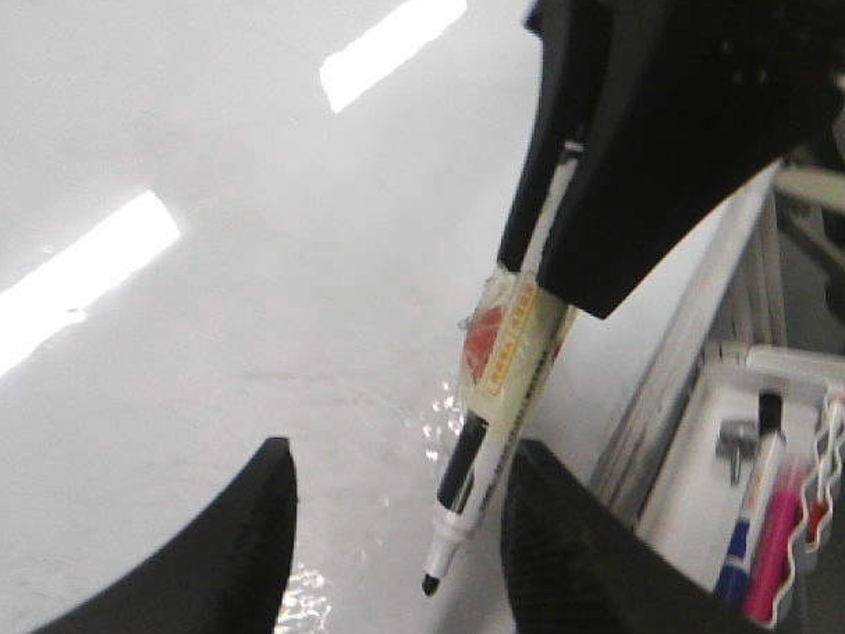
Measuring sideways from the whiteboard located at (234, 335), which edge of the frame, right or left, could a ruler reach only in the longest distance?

right

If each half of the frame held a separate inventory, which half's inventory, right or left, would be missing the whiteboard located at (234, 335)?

right

